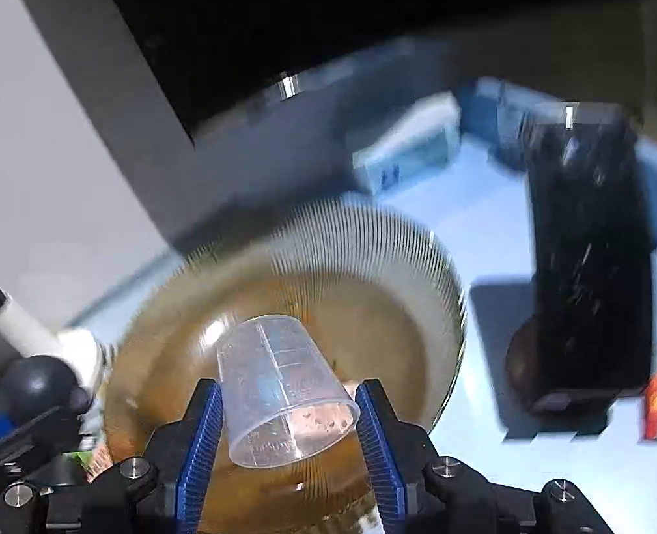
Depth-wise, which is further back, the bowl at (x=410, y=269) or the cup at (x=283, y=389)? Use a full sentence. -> Out of the bowl at (x=410, y=269) and the cup at (x=283, y=389), the one further from the camera is the bowl.
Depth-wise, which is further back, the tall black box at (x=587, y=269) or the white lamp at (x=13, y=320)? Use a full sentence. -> Out of the tall black box at (x=587, y=269) and the white lamp at (x=13, y=320), the one further from the camera is the white lamp.
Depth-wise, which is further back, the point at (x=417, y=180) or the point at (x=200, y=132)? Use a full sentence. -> Out of the point at (x=417, y=180) and the point at (x=200, y=132), the one further from the camera is the point at (x=417, y=180).
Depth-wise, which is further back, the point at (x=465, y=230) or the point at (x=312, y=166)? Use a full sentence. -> Out of the point at (x=465, y=230) and the point at (x=312, y=166), the one further from the camera is the point at (x=312, y=166).
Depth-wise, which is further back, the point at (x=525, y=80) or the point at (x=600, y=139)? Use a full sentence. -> Out of the point at (x=525, y=80) and the point at (x=600, y=139), the one further from the camera is the point at (x=525, y=80).
